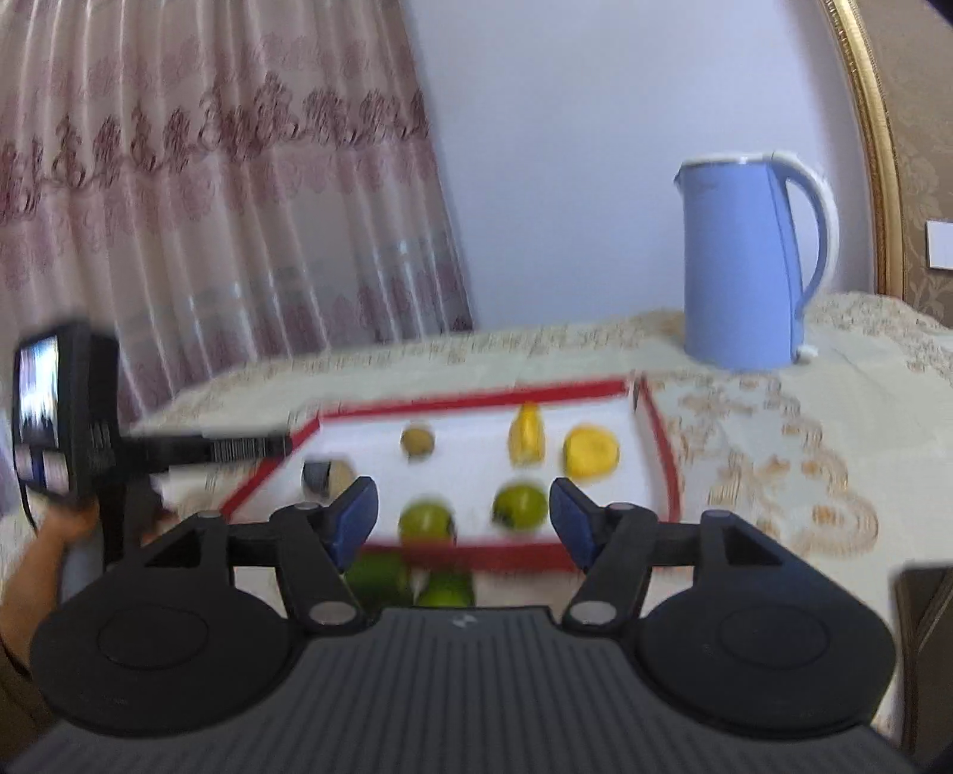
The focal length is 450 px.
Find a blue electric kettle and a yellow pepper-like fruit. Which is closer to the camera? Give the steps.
Blue electric kettle: pixel (746, 296), depth ≈ 38.4 cm
Yellow pepper-like fruit: pixel (528, 439), depth ≈ 32.4 cm
Compare the depths: 32.4 < 38.4
Closer to the camera: yellow pepper-like fruit
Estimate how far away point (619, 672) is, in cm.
4.4
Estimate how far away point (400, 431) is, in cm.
42.1
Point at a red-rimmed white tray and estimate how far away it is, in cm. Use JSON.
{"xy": [468, 466], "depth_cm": 35.1}
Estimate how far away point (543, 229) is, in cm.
121.8
